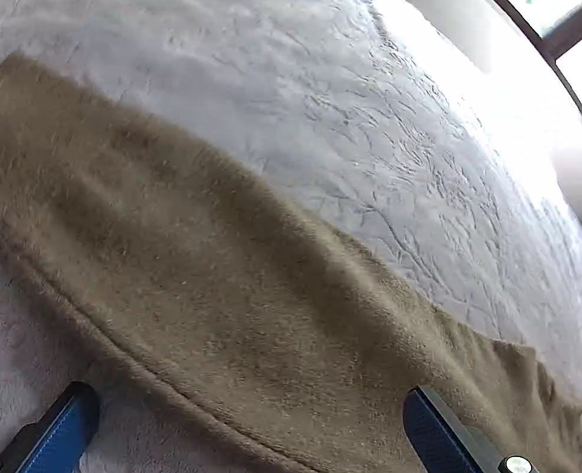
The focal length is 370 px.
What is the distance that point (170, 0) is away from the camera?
224mm

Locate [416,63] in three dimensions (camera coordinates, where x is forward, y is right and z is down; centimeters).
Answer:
(54.2, 21.5, -29.4)

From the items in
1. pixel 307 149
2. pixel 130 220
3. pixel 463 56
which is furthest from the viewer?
pixel 463 56

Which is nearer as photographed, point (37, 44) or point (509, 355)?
point (37, 44)

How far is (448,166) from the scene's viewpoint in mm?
352

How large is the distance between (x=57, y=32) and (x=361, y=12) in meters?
0.567

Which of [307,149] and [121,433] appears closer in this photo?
[121,433]

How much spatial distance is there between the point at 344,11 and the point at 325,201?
1.465 ft

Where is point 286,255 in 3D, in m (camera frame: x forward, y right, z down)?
(0.144, -0.002, 0.007)

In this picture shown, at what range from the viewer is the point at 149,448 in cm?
8.6

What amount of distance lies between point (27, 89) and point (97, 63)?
0.043 metres

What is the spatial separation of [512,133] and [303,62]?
842 millimetres

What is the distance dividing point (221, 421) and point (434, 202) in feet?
0.817

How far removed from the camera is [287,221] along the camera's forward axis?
150 mm

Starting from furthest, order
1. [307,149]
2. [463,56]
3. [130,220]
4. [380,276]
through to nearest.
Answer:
[463,56], [307,149], [380,276], [130,220]

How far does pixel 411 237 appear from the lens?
9.18 inches

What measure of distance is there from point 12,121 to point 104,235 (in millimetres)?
65

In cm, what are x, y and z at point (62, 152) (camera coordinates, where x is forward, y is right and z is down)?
(11.5, -8.4, -3.4)

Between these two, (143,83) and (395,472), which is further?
(143,83)

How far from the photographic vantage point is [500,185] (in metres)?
0.462

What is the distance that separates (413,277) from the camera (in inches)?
8.41

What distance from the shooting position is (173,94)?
0.564 feet

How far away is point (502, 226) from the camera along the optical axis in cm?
38.0
